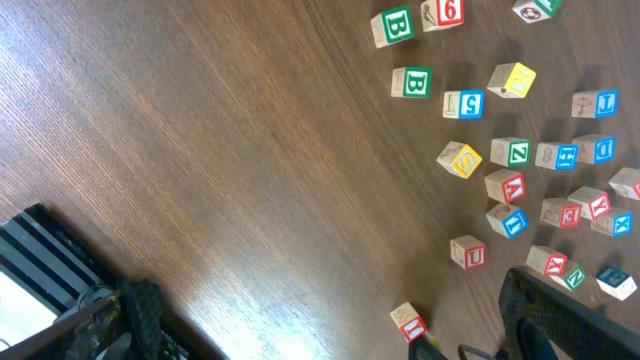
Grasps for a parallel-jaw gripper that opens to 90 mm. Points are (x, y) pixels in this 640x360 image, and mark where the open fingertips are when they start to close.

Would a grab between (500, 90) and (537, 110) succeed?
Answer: No

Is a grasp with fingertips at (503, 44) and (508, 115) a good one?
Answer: Yes

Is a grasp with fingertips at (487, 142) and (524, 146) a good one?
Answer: Yes

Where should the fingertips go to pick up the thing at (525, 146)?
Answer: [[479, 167], [528, 131]]

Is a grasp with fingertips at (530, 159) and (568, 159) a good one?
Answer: Yes

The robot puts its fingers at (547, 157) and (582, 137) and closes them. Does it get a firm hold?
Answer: No

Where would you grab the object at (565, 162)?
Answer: [[548, 174], [551, 132]]

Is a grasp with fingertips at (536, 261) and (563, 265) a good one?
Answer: No

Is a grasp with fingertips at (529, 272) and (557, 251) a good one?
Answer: Yes

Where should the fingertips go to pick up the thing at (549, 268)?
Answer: [[540, 278], [560, 248]]

